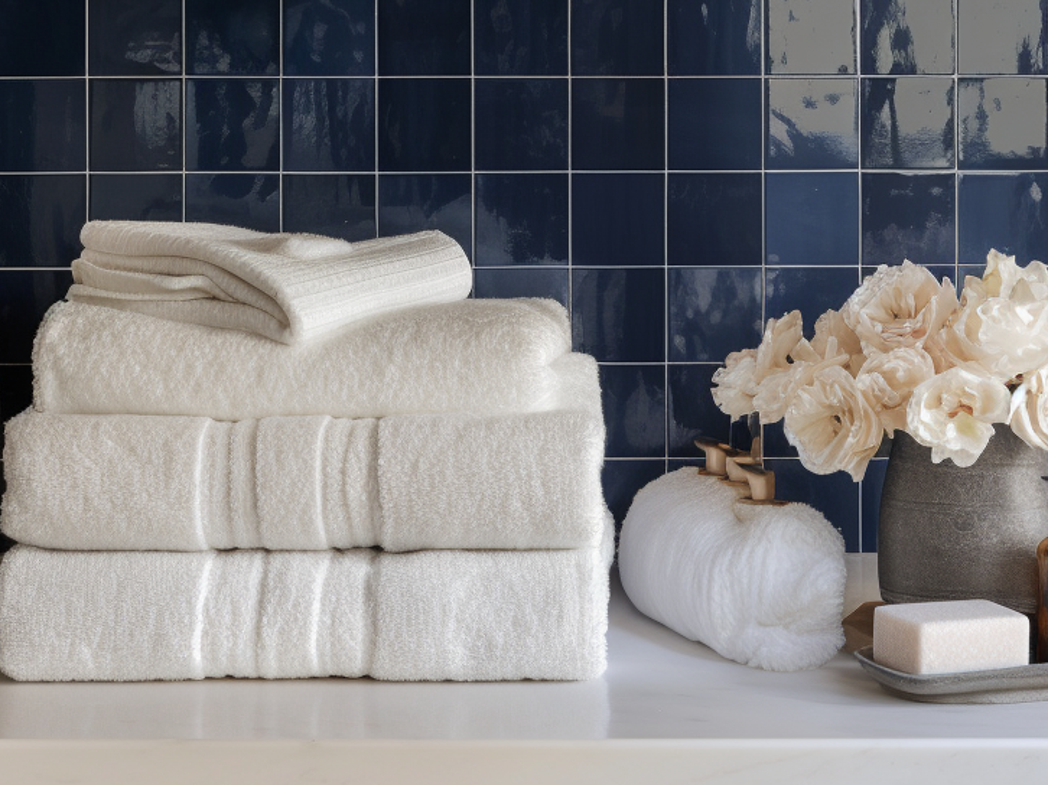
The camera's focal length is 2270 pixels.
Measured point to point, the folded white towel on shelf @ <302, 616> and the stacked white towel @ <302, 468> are 0.10 m apart.
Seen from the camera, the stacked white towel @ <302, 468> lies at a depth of 1.46 m.
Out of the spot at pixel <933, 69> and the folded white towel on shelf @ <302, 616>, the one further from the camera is the spot at pixel <933, 69>.
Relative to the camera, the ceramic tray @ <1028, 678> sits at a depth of 1.43 m.
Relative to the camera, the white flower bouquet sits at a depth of 1.50 m.
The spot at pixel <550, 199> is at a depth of 1.80 m.
